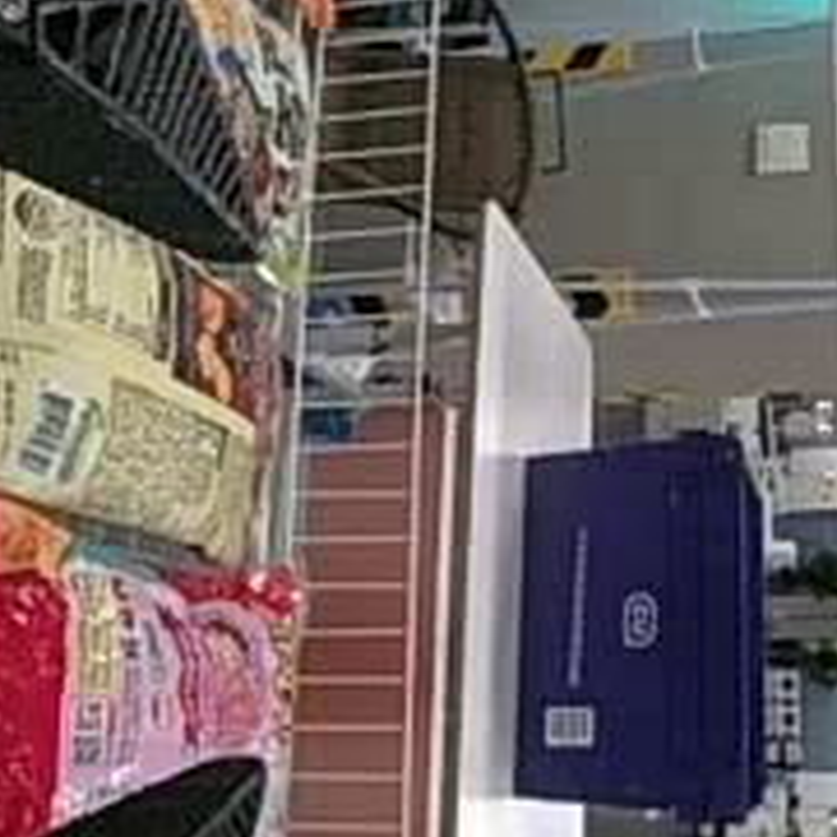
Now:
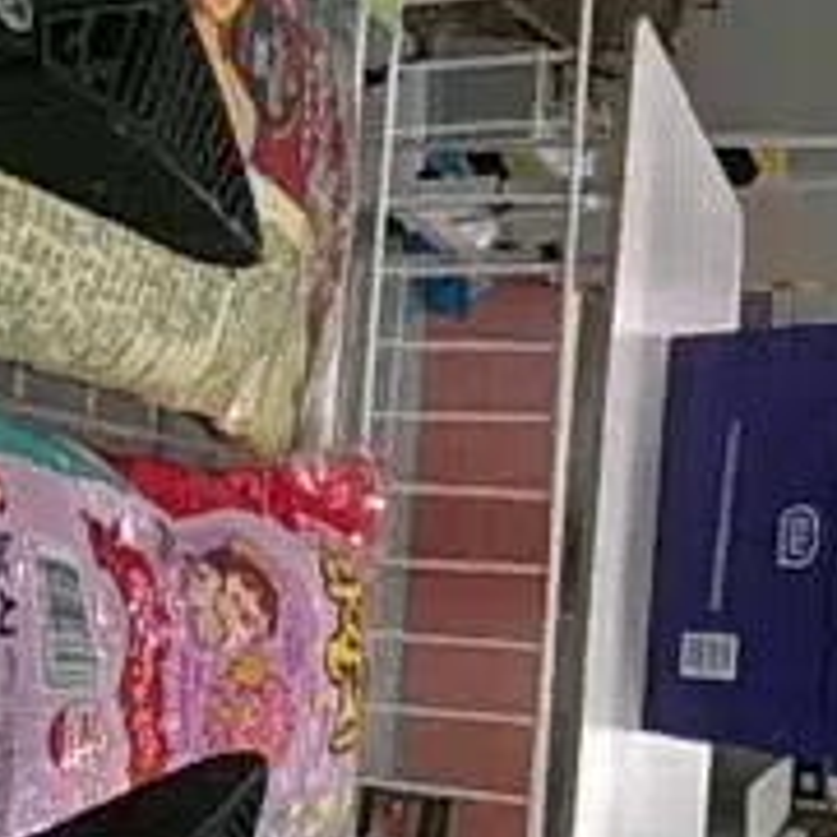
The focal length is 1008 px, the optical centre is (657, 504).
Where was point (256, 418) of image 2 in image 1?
[226, 545]
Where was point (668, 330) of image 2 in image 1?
[523, 451]
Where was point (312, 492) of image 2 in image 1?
[257, 589]
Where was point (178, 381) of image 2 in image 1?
[186, 527]
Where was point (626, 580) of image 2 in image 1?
[495, 666]
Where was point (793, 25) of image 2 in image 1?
[632, 179]
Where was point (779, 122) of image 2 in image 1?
[627, 263]
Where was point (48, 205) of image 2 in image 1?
[141, 446]
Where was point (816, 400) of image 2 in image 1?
[649, 505]
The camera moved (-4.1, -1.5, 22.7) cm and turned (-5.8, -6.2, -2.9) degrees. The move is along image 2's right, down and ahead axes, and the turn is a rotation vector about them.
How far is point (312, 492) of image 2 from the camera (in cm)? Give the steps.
Same point in image 1: (257, 589)
Lens distortion: small
Without the rotation = (257, 589) rotated by (5.8, 6.2, 2.9) degrees = (378, 469)
Shift in x = 378 - 312 = 66 px
Pixels from centre = 378 - 657 = -279 px
Depth = (focal length * move right - pixels from centre * move ahead) / shift = (1008 * (-4.1) - (-279) * 22.7) / 66 = (-4132.8 - (-6333.3)) / 66 = 2200.5 / 66 = 33.3 cm
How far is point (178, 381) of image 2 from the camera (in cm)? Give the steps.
Same point in image 1: (186, 527)
Lens distortion: small
Without the rotation = (186, 527) rotated by (5.8, 6.2, 2.9) degrees = (313, 406)
Shift in x = 313 - 178 = 135 px
Pixels from centre = 313 - 657 = -344 px
Depth = (focal length * move right - pixels from centre * move ahead) / shift = (1008 * (-4.1) - (-344) * 22.7) / 135 = (-4132.8 - (-7808.8)) / 135 = 3676 / 135 = 27.2 cm
